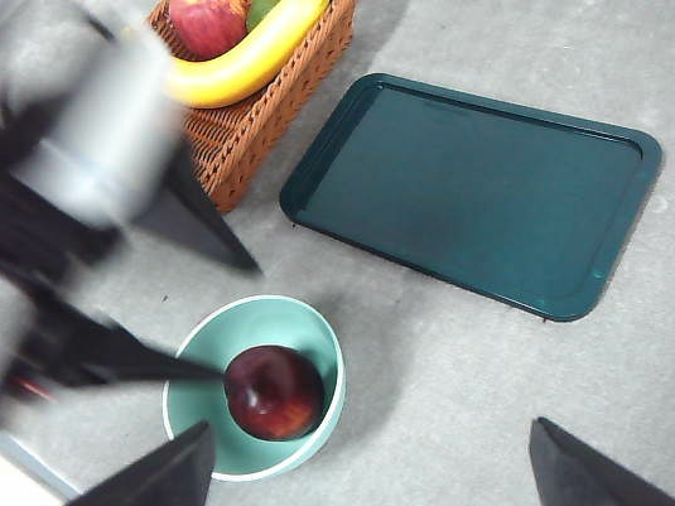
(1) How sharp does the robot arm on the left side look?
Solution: Blurry and out of focus
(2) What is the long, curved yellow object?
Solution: A banana
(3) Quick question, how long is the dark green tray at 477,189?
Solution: around 27.0 centimetres
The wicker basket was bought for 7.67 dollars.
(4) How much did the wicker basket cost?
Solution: The wicker basket cost 7.67 dollars.
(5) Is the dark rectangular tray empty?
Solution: Yes, the tray has nothing on it.
